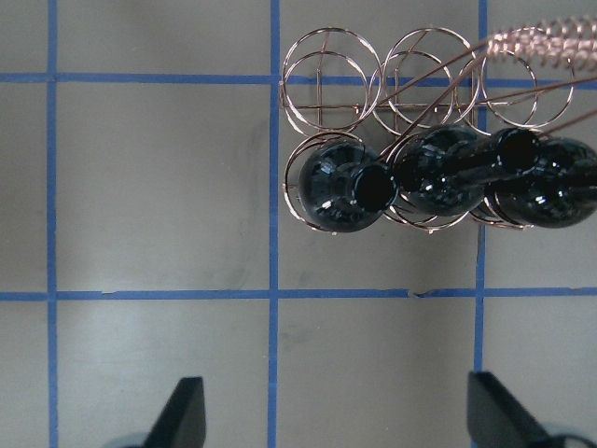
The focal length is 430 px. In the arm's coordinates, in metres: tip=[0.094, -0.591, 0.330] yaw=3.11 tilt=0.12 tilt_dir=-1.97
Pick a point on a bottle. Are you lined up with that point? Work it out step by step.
Bottle: at (446, 167)
Where the gripper would land: (300, 281)
Gap right in the picture ≈ 0.098 m
Gap up in the picture ≈ 0.100 m
Picture right, in the arm's axes = (cos(yaw), sin(yaw)) = (cos(3.11), sin(3.11)) = (-1.000, 0.032)
Picture up, in the arm's axes = (-sin(yaw), cos(yaw)) = (-0.032, -1.000)
Move = gap right × picture right + gap up × picture up = 0.098 × (-1.000, 0.032) + 0.100 × (-0.032, -1.000) = (-0.101, -0.097) m
Goal = tip + move = (0.094, -0.591) + (-0.101, -0.097) = (-0.007, -0.688) m
Distance to move = √((-0.101)² + (-0.097)²) = 0.140 m
Lined up (within 0.02 m)? 0.140 ≥ 0.02, so no
